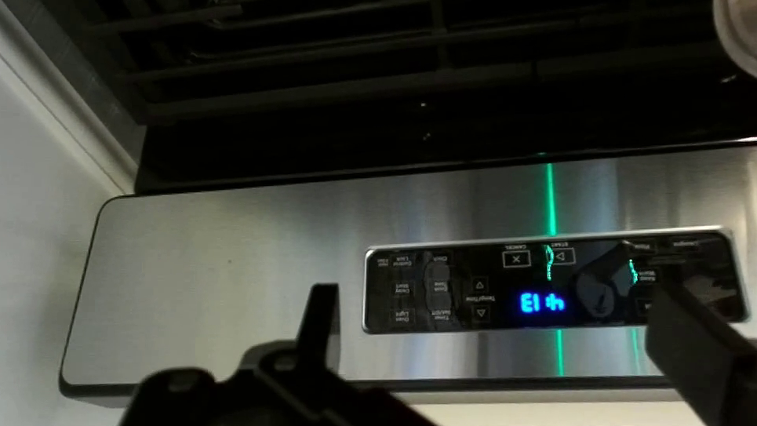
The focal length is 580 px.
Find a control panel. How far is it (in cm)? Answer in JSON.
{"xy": [457, 294], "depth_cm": 41.5}
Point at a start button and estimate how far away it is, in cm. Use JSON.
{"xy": [562, 256], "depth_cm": 40.9}
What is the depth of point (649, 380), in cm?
37.0
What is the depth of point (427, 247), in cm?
43.0
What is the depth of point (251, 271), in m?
0.452
